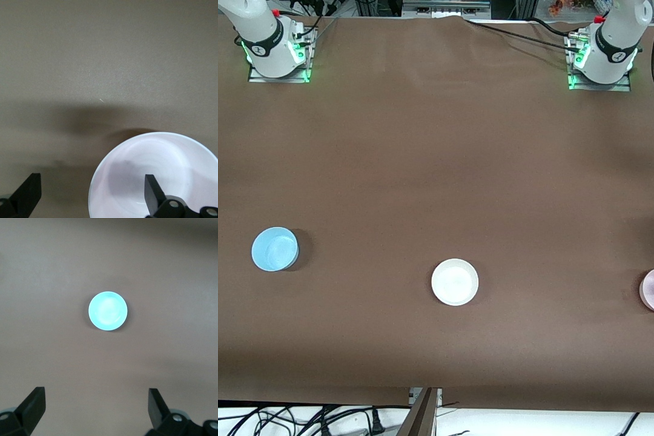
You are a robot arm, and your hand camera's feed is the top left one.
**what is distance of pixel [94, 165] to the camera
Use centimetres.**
19.1 centimetres

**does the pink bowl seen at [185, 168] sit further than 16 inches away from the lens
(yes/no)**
no

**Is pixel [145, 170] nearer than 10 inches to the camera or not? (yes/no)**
yes

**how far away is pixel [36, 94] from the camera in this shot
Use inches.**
7.3 inches

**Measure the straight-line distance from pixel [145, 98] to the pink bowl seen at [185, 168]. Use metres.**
0.086 metres

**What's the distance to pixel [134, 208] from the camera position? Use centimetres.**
19.2 centimetres

